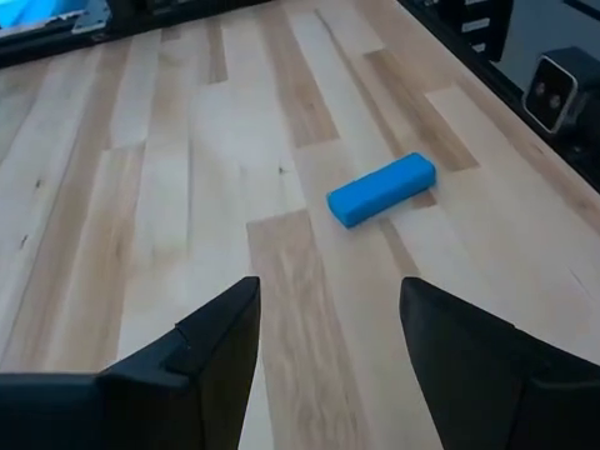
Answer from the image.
**I need the length of the blue block at pixel (404,179). Round it.**
roughly 3 inches

**So how far away from us is the blue block at pixel (404,179) in this picture? Round it.**
roughly 11 inches

**How broad is the blue block at pixel (404,179)? Round it.**
roughly 1 inch

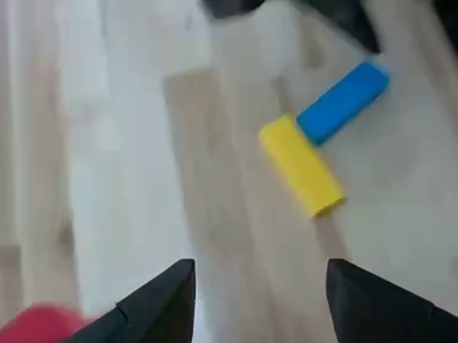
**I need the length of the yellow block at pixel (303,167). Round it.**
roughly 3 inches

**So how far away from us is the yellow block at pixel (303,167) in this picture? Round it.**
roughly 11 inches

**How broad is the yellow block at pixel (303,167)? Round it.**
roughly 1 inch

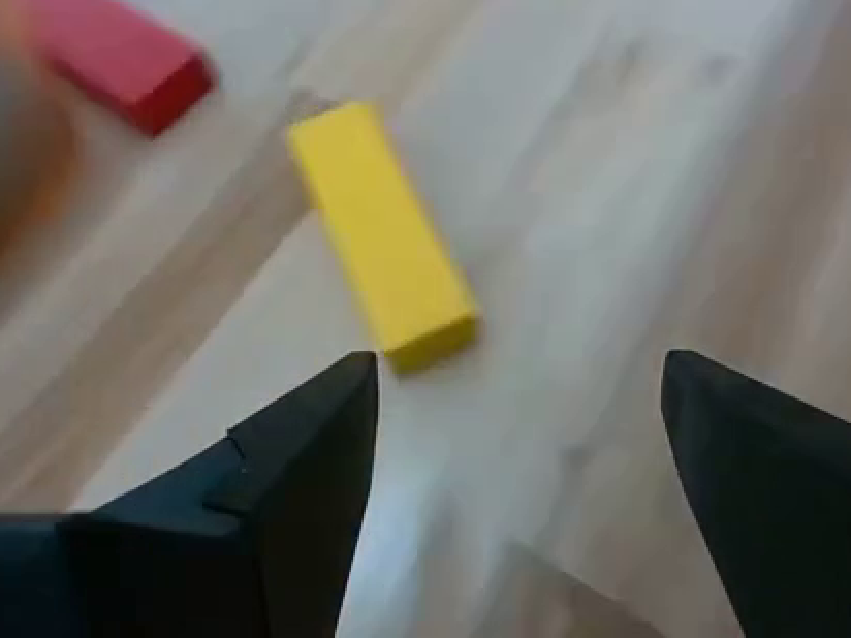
**So how far away from us is the red block at pixel (135,67) in this picture? Round it.**
roughly 8 inches

